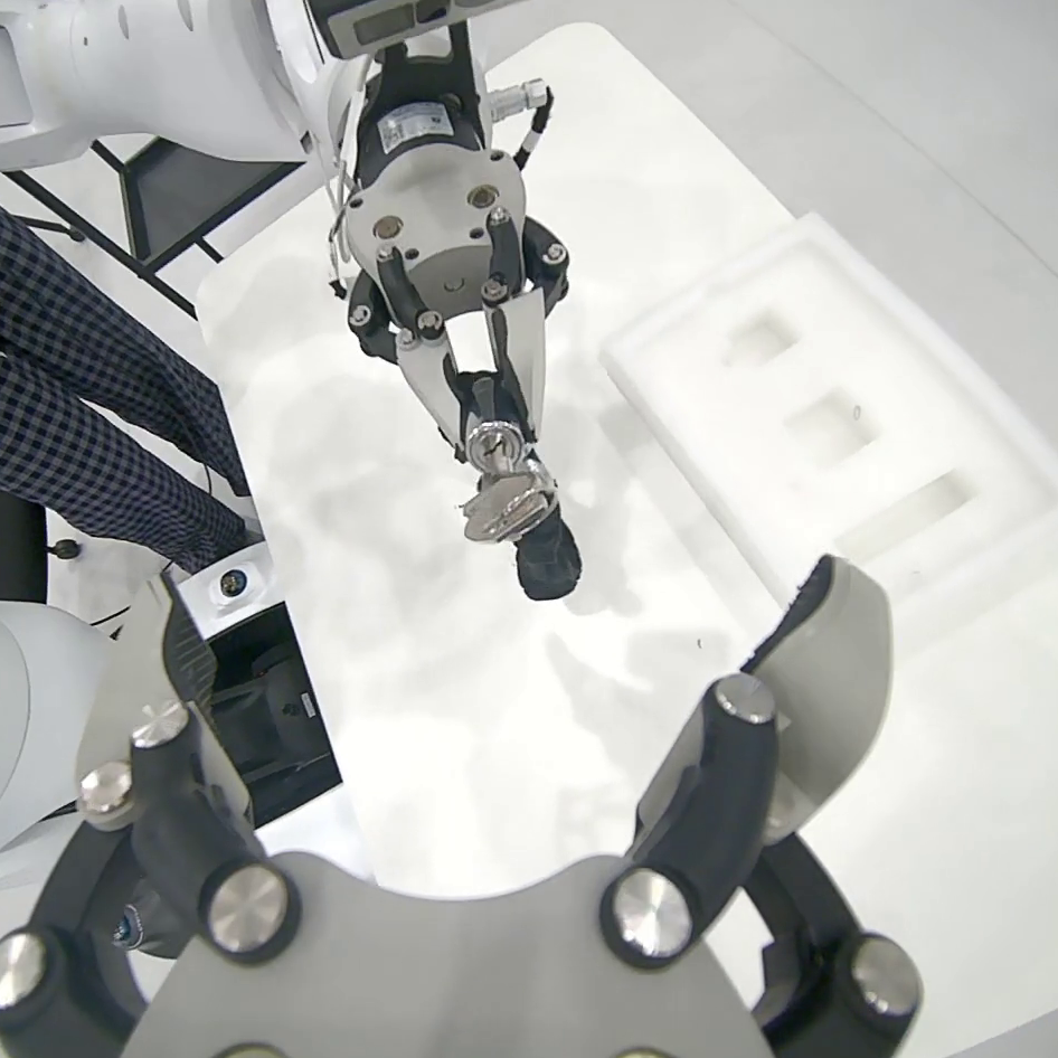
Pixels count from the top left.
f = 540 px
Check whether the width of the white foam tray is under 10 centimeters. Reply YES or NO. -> NO
